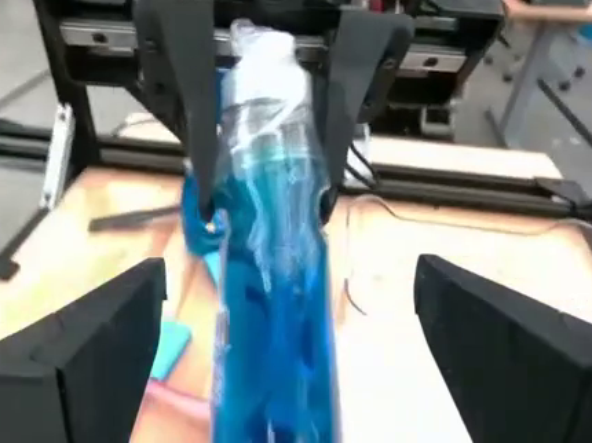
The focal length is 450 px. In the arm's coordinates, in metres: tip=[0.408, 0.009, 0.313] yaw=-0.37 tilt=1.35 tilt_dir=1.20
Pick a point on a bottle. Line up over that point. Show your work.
Bottle: at (276, 399)
Going straight down, the gripper lands at: (285, 283)
Error right in the image ~ -0.003 m
Error up in the image ~ -0.018 m
Image right, in the arm's axes = (cos(yaw), sin(yaw)) = (cos(-0.37), sin(-0.37)) = (0.932, -0.362)
Image up, in the arm's axes = (-sin(yaw), cos(yaw)) = (0.362, 0.932)
Move = error right * image right + error up * image up = -0.003 * (0.932, -0.362) + (-0.018) * (0.362, 0.932) = (-0.009, -0.016) m
Target = tip + move = (0.408, 0.009) + (-0.009, -0.016) = (0.399, -0.007) m
Length of the move = sqrt((-0.009)**2 + (-0.016)**2) = 0.018 m
Lined up already (within 0.02 m)? 0.018 < 0.02, so yes
